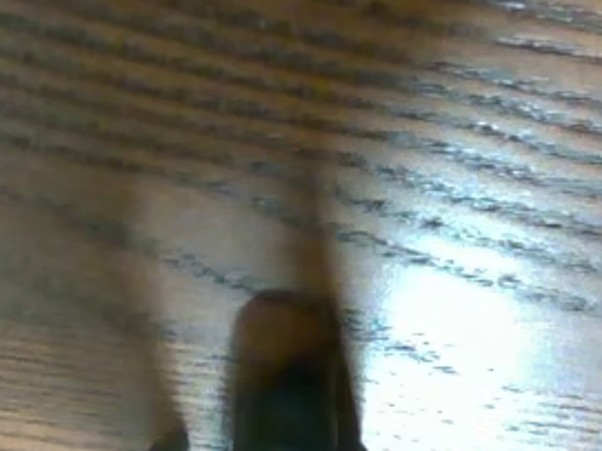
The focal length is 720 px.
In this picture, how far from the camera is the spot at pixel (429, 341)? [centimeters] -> about 8.8 cm
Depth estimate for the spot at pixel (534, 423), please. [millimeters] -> about 97 mm
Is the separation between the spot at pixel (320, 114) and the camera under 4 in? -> yes
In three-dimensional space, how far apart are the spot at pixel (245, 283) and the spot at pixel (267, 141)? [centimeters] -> about 1.8 cm
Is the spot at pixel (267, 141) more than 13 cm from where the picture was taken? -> no
